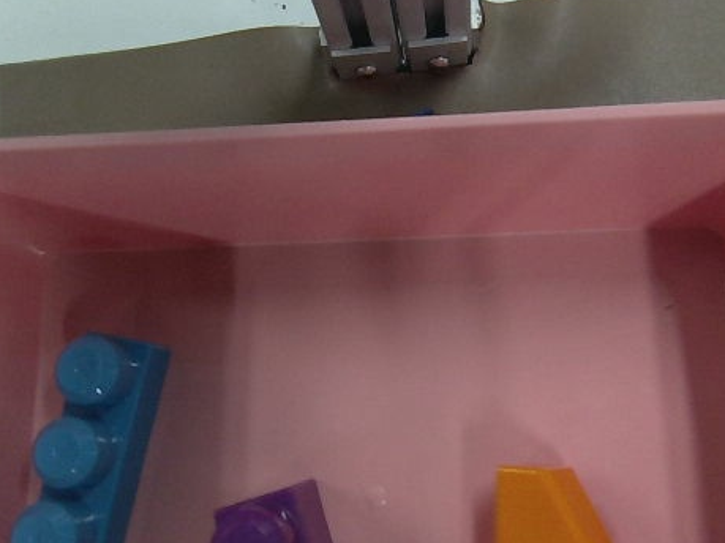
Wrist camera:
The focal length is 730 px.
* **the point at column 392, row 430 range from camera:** 31 cm
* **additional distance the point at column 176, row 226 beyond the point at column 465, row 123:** 9 cm
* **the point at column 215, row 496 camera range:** 31 cm
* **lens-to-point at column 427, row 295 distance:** 32 cm
